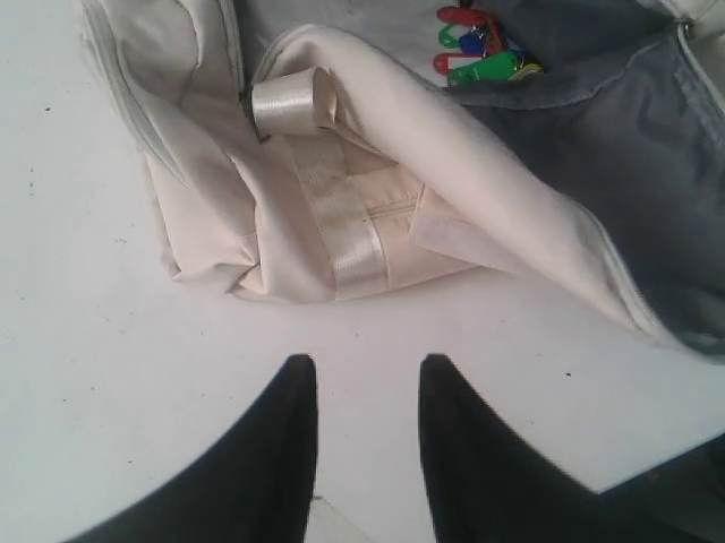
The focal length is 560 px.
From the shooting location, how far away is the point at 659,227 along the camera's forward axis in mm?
374

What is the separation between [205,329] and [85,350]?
81 mm

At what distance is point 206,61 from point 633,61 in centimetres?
30.5

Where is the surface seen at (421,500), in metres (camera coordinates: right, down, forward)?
(0.039, 0.163, 0.360)

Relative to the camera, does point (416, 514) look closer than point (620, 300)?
No

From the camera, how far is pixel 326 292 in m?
0.376

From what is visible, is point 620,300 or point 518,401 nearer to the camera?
point 620,300

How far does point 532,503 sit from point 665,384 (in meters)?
0.411

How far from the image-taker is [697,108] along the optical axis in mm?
384

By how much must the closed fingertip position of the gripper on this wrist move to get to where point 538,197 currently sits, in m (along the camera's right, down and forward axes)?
(0.090, -0.057, 0.168)

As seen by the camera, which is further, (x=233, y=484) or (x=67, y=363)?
(x=67, y=363)

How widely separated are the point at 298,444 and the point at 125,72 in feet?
0.959

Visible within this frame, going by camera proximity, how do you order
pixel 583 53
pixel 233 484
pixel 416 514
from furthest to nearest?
pixel 583 53 → pixel 416 514 → pixel 233 484

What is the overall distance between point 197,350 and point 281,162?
0.147 metres

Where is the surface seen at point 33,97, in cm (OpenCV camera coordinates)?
(-29.8, -13.6, 51.2)

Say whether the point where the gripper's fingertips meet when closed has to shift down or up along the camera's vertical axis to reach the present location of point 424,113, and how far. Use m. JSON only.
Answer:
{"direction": "up", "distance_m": 0.107}

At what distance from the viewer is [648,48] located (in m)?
0.418

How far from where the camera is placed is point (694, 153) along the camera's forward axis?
1.231ft

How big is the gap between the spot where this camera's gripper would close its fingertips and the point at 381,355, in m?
0.292

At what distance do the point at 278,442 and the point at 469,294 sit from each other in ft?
1.217

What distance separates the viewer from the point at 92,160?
1.574ft

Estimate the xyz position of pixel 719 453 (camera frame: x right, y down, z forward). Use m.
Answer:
(0.263, 0.151, 0.412)

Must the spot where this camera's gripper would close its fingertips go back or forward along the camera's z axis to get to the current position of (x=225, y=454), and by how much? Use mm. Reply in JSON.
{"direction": "back", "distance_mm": 40}

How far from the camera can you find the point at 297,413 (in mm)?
90

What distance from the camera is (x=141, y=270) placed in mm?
427

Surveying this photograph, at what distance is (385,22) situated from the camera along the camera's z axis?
48.6 centimetres

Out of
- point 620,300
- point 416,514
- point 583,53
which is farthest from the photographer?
point 583,53
